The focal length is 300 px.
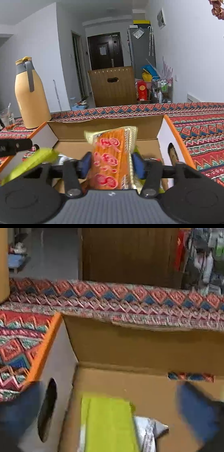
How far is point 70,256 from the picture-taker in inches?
121.55

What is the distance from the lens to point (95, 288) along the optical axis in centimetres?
54.0

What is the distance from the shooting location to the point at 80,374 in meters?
0.340

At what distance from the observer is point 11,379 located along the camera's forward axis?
0.321 metres

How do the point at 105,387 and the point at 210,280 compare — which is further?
the point at 210,280

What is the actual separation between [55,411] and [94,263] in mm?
835

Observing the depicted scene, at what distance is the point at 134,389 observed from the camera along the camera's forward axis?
0.332m

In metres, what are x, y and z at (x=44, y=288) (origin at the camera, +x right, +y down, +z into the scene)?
(-0.121, -0.092, 0.530)

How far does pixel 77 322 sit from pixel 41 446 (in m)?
0.147

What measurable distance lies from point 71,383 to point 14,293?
0.864 feet

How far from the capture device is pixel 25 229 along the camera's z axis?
139.74 inches

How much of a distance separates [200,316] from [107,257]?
1.980ft

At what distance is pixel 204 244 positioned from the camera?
72.77 inches

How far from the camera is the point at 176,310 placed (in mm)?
513

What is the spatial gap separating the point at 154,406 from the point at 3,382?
164 mm

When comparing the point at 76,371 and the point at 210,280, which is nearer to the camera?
the point at 76,371

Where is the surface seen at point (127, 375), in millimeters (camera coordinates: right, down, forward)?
(17, 40, 348)

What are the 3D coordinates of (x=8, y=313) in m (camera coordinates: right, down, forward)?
(-0.158, -0.040, 0.446)

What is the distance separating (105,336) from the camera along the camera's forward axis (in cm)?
33.2

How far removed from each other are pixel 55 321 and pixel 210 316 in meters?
0.311
